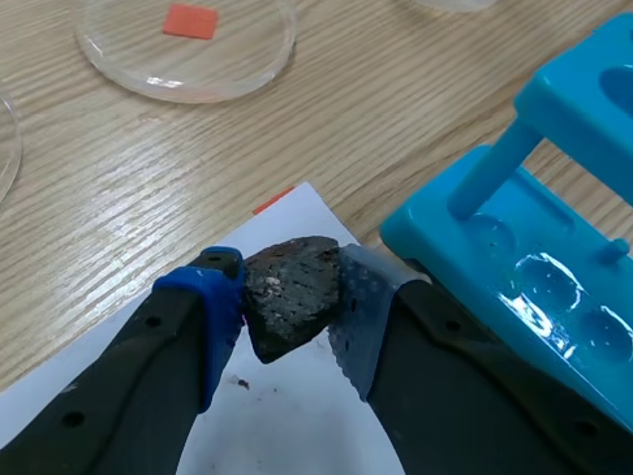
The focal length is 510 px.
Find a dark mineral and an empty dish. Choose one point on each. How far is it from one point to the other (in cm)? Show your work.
Dark mineral: pixel (291, 289), depth ≈ 11.7 cm
Empty dish: pixel (245, 48), depth ≈ 21.2 cm
Gap across the image ≈ 9.7 cm
Depth gap = 21.2 − 11.7 = 9.5 cm
Distance = √(gap across the image² + depth gap²) = √(9.7² + 9.5²) = 13.6 cm
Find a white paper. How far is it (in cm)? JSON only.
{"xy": [310, 469], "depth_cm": 13.8}
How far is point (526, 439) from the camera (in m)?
0.071
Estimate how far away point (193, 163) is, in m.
0.182
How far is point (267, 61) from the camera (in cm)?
20.9
